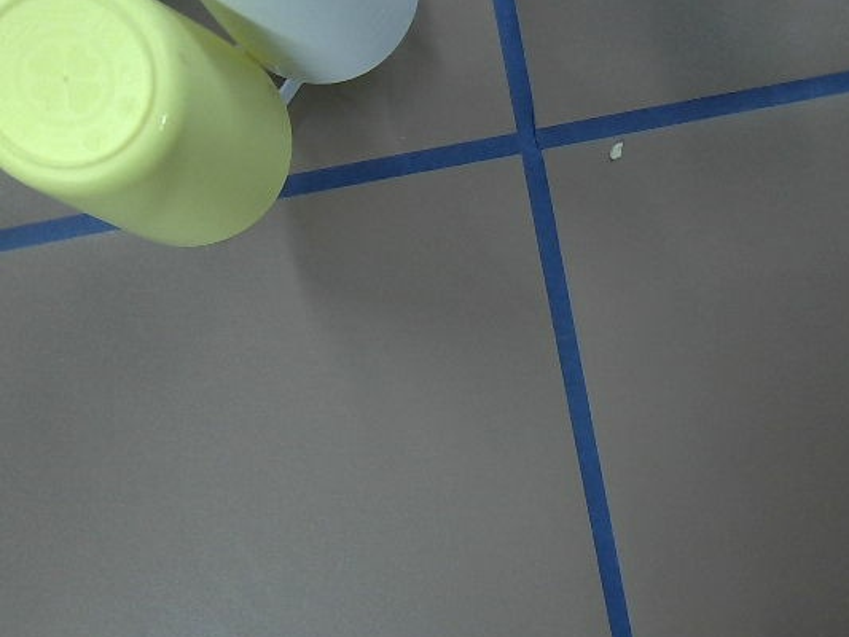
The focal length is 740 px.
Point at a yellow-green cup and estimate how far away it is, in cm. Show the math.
Position in the image: (139, 120)
Opposite edges: (83, 211), (176, 13)
Span in the image = √((176 − 83)² + (211 − 13)²) = 219 px
Actual span ≈ 5.9 cm
Depth = focal length × actual span ÷ span in the image = 740 × 5.9 ÷ 219 = 19.9 cm
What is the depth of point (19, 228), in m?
0.341
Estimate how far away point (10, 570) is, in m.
0.352
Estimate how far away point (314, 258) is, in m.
0.346
